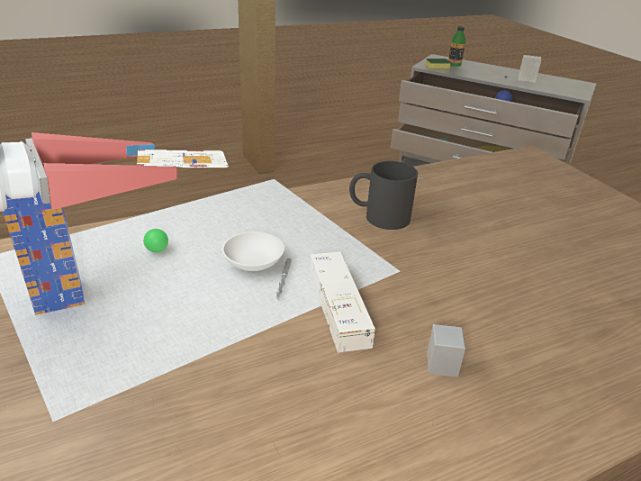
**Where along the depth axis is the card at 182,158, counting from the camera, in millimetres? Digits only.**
559

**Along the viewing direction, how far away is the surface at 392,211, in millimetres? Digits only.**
996

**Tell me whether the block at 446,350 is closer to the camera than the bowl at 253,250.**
Yes.

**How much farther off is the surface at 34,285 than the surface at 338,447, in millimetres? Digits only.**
136

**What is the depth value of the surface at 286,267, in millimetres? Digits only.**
889

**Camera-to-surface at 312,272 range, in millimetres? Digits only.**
868

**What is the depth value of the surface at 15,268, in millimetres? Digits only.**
866

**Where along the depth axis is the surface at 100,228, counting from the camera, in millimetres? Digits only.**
975

